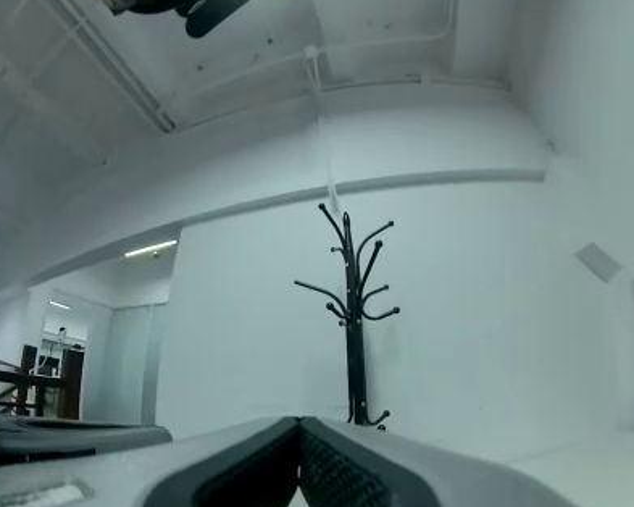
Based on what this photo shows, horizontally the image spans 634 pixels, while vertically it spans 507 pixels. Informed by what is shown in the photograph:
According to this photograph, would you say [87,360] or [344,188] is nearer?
[344,188]

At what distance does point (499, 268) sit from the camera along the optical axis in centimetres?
106.3

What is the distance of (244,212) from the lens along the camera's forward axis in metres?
1.567

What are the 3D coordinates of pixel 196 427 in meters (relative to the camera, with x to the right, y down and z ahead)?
(-0.616, 0.872, 0.960)

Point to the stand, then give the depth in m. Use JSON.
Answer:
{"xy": [357, 315], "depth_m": 0.764}

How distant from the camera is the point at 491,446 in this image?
27.60 inches

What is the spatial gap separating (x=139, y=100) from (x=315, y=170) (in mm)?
2048

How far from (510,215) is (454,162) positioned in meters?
0.440

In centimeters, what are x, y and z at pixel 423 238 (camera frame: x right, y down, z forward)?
(54.6, -8.7, 122.0)

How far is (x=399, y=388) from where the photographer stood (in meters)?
0.907

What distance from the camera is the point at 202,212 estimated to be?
62.29 inches

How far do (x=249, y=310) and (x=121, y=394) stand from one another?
4325 mm

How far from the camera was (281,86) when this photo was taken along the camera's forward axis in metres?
2.079

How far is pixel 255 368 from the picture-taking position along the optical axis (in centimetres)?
106.2

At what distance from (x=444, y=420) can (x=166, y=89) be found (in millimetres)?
3279

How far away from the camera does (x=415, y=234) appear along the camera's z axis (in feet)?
4.061

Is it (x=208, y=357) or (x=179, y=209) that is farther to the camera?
(x=179, y=209)

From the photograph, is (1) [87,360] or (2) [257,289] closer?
(2) [257,289]
